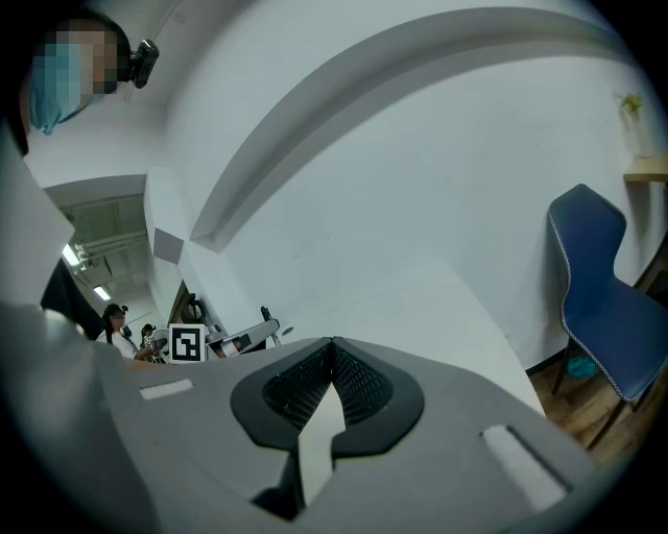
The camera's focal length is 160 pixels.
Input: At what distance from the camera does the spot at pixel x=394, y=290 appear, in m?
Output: 0.539 m.
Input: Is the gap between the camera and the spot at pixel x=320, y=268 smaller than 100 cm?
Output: Yes.
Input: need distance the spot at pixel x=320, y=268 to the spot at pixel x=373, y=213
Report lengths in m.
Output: approx 0.293 m
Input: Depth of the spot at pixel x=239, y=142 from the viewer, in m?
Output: 0.425 m from the camera.
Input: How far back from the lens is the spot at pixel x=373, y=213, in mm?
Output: It's about 497 mm away.
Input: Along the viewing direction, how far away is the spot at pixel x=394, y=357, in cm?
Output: Roughly 7.7 cm.
